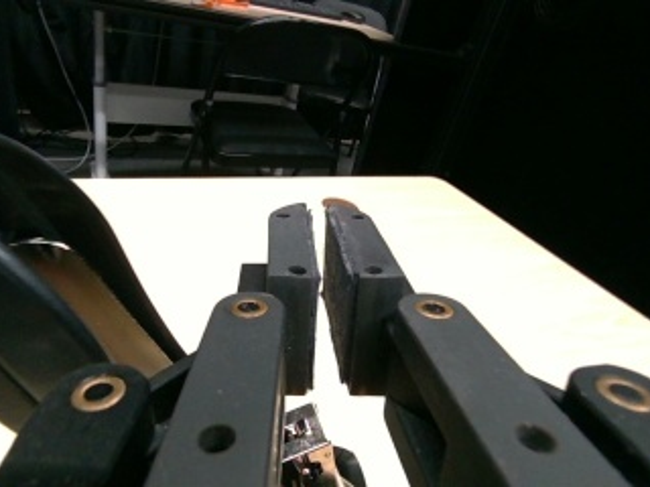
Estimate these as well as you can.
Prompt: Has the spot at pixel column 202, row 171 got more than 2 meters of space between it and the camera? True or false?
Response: False.

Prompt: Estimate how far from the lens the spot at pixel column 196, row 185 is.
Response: ~0.52 meters.

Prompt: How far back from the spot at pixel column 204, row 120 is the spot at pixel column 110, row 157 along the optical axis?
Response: ~0.60 meters.

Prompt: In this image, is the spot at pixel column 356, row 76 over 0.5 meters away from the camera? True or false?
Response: True.

